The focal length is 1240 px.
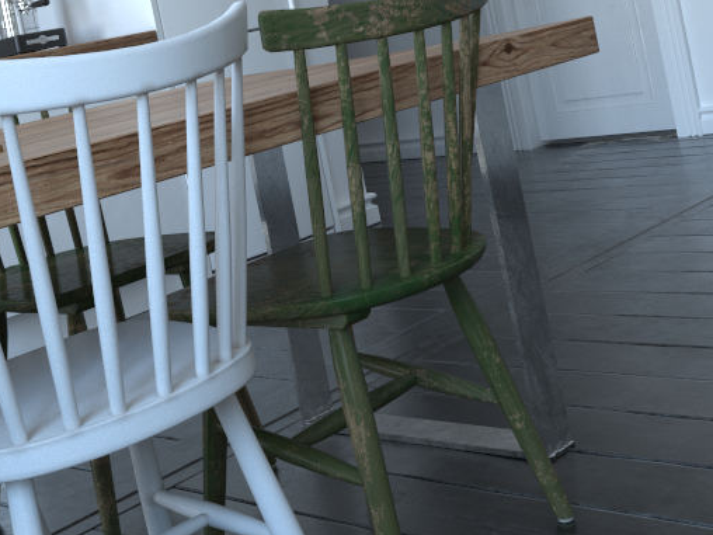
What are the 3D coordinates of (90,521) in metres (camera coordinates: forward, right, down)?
(2.35, -0.47, 0.44)

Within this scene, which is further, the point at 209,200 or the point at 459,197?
the point at 209,200

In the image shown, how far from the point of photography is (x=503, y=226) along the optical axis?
209 centimetres

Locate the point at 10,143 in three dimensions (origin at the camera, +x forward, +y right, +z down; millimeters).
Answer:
(1206, -335, -119)

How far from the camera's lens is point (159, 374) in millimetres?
1363

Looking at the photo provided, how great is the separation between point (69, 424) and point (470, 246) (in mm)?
678

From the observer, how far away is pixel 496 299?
3.25 m

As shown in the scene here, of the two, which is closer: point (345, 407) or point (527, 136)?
point (345, 407)

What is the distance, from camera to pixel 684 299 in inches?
115

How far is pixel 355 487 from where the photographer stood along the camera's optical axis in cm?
224

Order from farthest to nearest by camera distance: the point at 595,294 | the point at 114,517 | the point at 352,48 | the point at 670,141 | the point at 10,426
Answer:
the point at 352,48 > the point at 670,141 > the point at 595,294 > the point at 114,517 > the point at 10,426

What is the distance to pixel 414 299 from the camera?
136 inches

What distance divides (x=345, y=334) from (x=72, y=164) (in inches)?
19.6

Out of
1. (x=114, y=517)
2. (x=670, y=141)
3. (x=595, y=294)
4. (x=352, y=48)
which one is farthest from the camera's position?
(x=352, y=48)

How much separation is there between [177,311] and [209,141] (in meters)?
0.38

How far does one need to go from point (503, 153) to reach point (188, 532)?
82cm

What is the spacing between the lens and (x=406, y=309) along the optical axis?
3373 millimetres

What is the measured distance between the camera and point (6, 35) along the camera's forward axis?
4.08 metres

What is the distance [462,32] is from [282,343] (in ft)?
5.56

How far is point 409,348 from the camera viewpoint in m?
2.98

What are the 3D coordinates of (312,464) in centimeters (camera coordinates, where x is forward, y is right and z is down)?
(176, -6, 26)

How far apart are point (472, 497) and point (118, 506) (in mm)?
697
